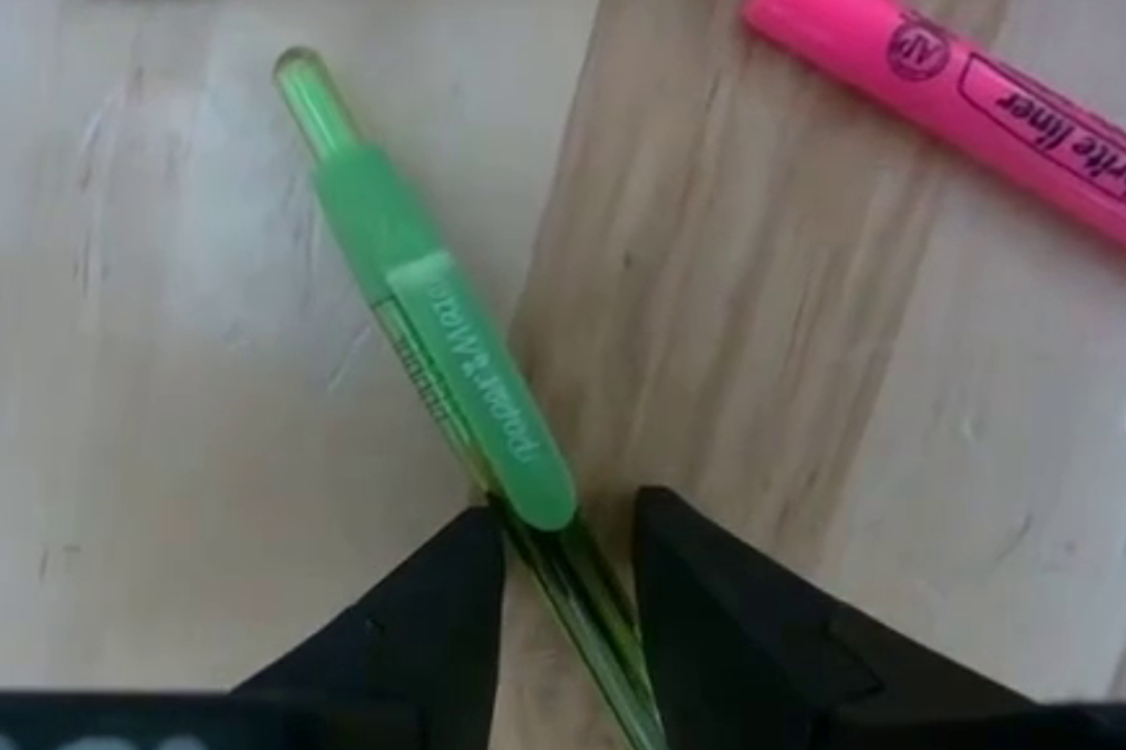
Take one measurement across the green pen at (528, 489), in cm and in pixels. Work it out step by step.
Physical size ≈ 8.1 cm
Edges: (286, 53), (665, 736)
Size in pixels = √((665 - 286)² + (736 - 53)²) = 781 px
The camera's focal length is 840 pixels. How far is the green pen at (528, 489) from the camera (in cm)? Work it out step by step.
Distance from the camera = focal length × physical size / size in pixels = 840 × 8.1 / 781 = 8.7 cm
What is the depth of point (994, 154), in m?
0.082
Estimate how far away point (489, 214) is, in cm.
8.1
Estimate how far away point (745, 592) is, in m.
0.075
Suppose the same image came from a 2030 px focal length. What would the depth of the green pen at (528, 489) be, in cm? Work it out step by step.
Distance from the camera = focal length × physical size / size in pixels = 2030 × 8.1 / 781 = 21.1 cm
